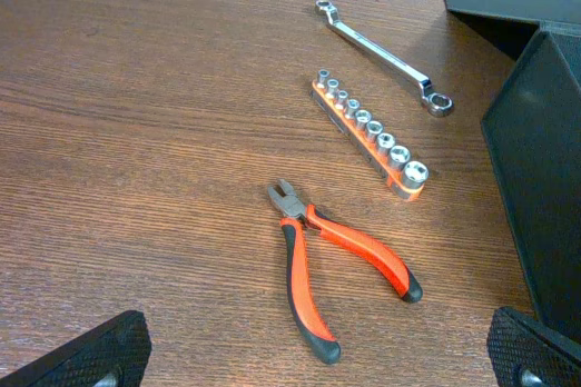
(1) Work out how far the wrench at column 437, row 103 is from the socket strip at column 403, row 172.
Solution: 94 mm
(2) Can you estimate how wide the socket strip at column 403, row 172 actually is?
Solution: 23 mm
